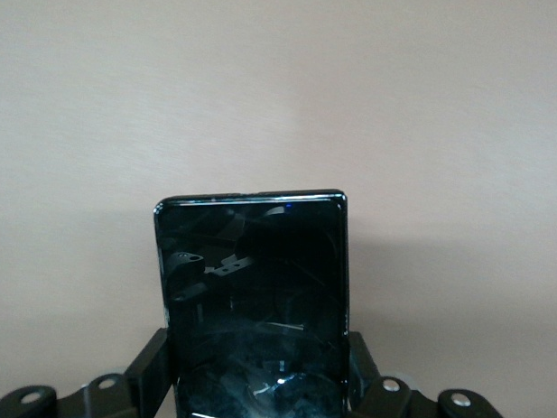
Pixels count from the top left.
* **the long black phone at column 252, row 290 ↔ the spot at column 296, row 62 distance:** 14.2 cm
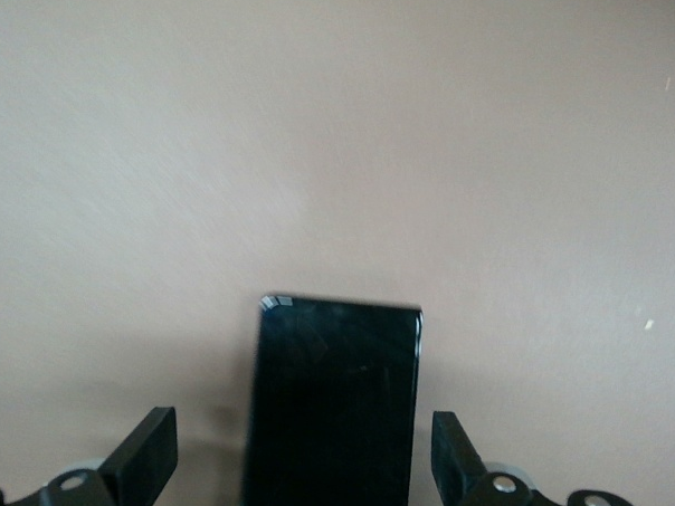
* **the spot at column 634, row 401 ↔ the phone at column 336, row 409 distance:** 16.4 cm
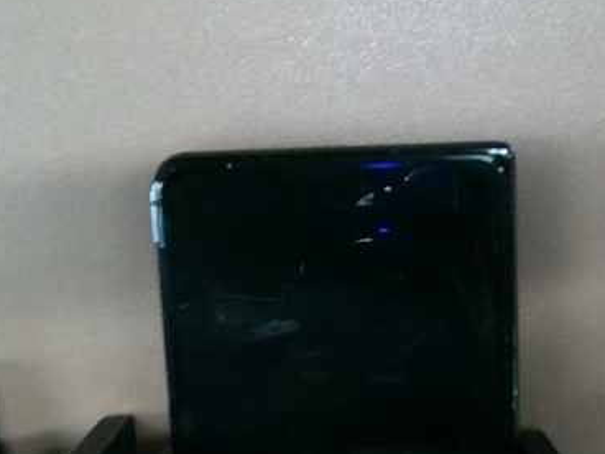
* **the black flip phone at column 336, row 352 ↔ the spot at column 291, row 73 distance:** 5.6 cm
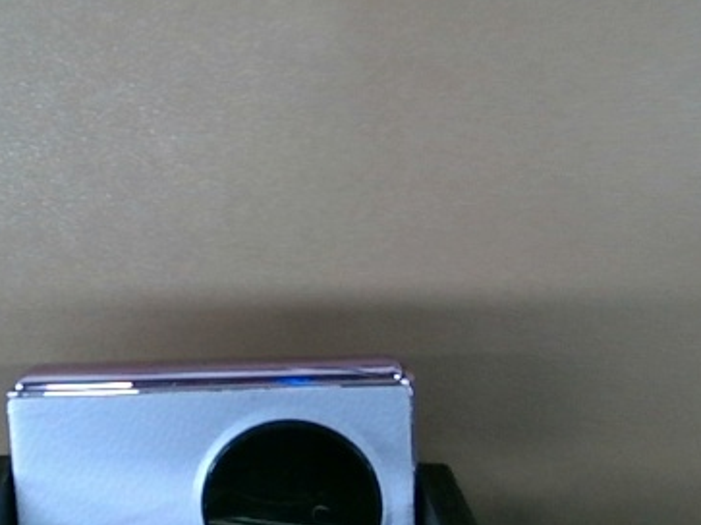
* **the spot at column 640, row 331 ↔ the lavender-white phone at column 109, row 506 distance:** 11.9 cm
